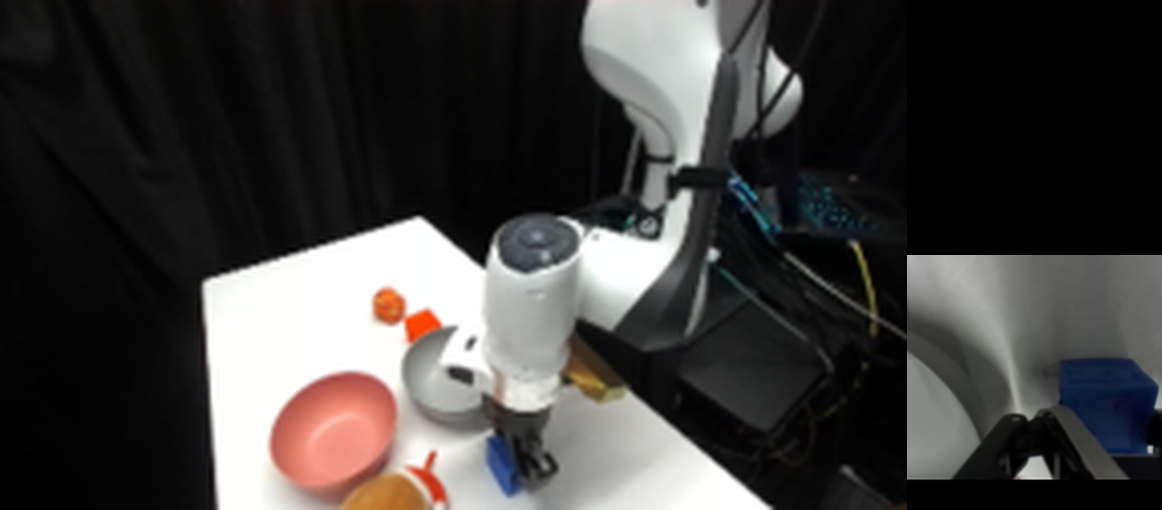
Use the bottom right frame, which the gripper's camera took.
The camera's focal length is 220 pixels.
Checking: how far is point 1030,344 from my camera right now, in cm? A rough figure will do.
15 cm.
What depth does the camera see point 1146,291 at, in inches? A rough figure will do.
5 in.
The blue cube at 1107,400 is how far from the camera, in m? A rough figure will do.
0.11 m.
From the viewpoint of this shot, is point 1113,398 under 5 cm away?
No.
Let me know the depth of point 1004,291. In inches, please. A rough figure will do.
6 in.
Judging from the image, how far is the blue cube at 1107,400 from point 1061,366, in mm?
44 mm.
